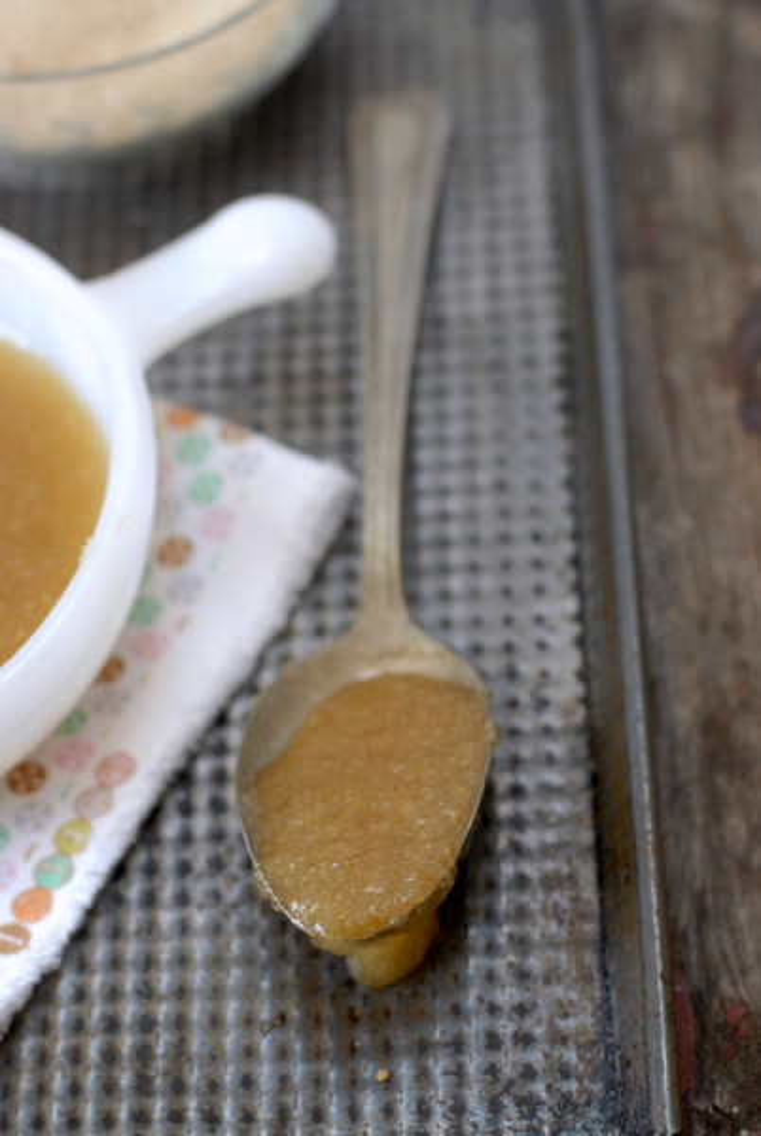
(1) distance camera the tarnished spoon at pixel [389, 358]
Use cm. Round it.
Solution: 34 centimeters.
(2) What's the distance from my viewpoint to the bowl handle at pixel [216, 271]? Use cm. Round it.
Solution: 31 centimeters.
